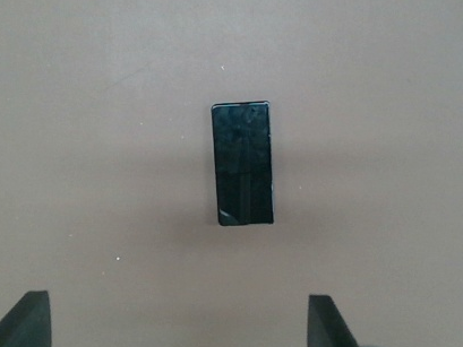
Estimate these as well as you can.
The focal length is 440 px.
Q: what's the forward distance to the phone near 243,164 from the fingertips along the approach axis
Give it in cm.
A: Approximately 39.2 centimeters.
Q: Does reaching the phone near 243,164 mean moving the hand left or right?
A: Right.
